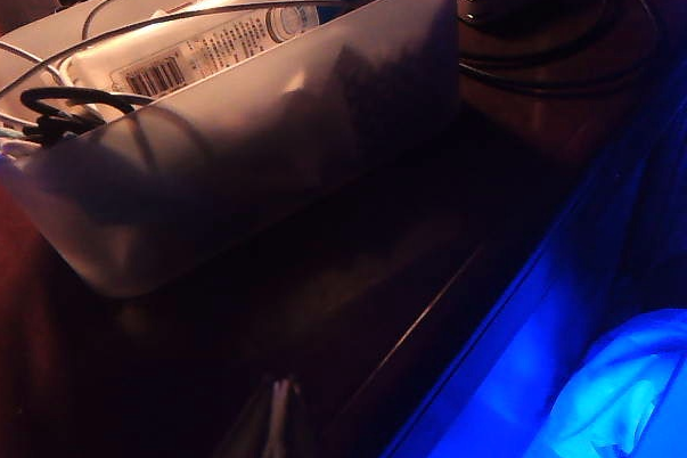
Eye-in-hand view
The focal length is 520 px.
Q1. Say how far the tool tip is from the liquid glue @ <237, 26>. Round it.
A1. 0.18 metres.

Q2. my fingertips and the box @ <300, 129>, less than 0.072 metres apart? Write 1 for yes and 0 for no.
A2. 0

